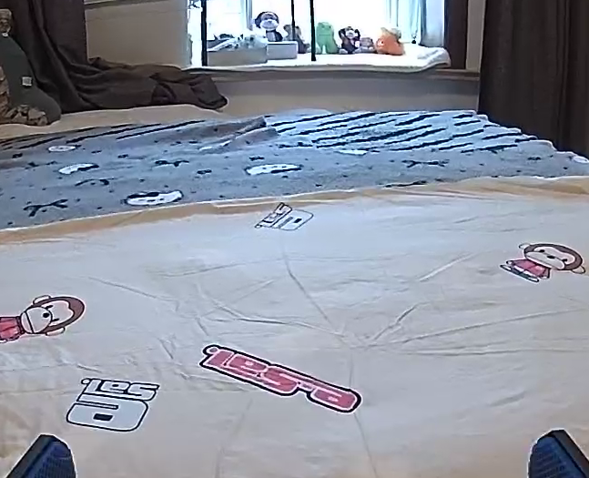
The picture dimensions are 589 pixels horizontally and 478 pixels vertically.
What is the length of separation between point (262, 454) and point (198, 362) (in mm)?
130

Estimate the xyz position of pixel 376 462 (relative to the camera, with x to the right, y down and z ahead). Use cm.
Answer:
(5.4, 14.8, 35.0)

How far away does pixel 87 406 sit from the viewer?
409 millimetres

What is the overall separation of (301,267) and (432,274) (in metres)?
0.15

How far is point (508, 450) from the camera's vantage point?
35.0cm

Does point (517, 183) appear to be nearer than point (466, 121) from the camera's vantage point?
Yes

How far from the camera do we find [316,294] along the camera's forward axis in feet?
1.90

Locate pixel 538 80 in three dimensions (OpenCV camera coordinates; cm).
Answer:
(86.0, -57.6, 181.1)

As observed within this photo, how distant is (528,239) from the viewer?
70.5cm

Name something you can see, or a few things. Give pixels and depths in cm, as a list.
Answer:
- bed (304, 423): 39.1 cm

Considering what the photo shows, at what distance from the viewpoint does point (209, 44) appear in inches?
83.39

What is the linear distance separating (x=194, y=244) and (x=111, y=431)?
358 mm

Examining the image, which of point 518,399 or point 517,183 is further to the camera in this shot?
point 517,183

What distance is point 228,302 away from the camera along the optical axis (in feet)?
1.88

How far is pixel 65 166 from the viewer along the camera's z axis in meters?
1.13

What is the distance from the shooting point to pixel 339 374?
1.468 ft

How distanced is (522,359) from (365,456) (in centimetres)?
18.4

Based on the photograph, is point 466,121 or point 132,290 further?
point 466,121
